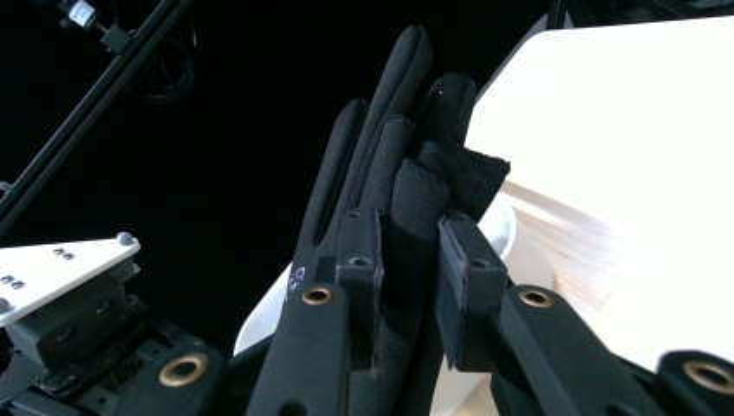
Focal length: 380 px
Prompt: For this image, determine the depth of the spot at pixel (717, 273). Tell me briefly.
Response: Along the camera's viewing axis, the spot at pixel (717, 273) is 24.1 cm out.

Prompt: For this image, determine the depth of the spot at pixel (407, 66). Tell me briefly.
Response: Along the camera's viewing axis, the spot at pixel (407, 66) is 11.1 cm out.

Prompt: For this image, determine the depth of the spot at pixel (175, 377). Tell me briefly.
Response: Along the camera's viewing axis, the spot at pixel (175, 377) is 5.3 cm out.

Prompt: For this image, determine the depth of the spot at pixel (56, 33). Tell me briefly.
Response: Along the camera's viewing axis, the spot at pixel (56, 33) is 70.7 cm out.

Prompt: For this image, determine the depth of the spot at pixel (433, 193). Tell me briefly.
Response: Along the camera's viewing axis, the spot at pixel (433, 193) is 9.1 cm out.

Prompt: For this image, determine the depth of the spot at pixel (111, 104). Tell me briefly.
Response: Along the camera's viewing axis, the spot at pixel (111, 104) is 78.9 cm out.

